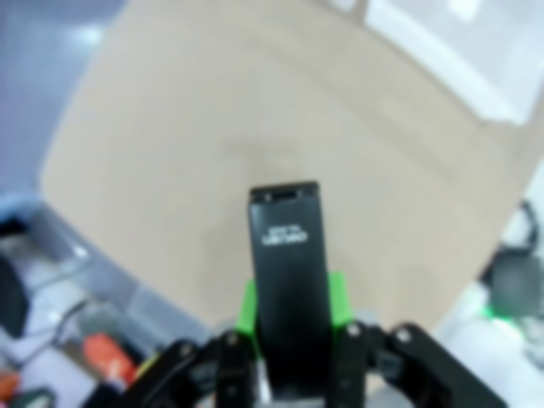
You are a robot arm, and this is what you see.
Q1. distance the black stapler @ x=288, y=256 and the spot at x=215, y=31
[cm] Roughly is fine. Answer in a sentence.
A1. Between the black stapler @ x=288, y=256 and the spot at x=215, y=31, the distance is 31 centimetres.

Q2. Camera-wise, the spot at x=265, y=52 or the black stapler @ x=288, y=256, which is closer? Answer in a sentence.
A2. Looking at the spot at x=265, y=52 and the black stapler @ x=288, y=256, what sits nearer the lens is the black stapler @ x=288, y=256.

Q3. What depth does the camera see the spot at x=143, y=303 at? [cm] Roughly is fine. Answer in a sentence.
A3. Relative to the camera, the spot at x=143, y=303 sits at a depth of 139 centimetres.

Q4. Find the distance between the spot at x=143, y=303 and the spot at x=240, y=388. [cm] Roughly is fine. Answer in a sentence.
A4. Measured in 3D, the distance from the spot at x=143, y=303 to the spot at x=240, y=388 is 151 centimetres.

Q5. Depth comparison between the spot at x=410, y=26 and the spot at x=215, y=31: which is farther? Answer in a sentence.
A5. As for the spot at x=410, y=26 and the spot at x=215, y=31, the farther away is the spot at x=215, y=31.

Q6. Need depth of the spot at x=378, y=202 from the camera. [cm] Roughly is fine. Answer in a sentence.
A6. The distance between the camera and the spot at x=378, y=202 comes out to 35 centimetres.

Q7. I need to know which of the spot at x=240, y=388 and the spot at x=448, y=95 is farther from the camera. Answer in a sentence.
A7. Of the pair the spot at x=240, y=388 and the spot at x=448, y=95, the one farther out is the spot at x=448, y=95.

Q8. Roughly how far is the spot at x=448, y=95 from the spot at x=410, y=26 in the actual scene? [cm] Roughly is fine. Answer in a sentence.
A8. From the spot at x=448, y=95 to the spot at x=410, y=26 it is 12 centimetres.

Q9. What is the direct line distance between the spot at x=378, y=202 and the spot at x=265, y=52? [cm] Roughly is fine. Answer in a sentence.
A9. Taking depth into account, the spot at x=378, y=202 and the spot at x=265, y=52 are 22 centimetres apart.

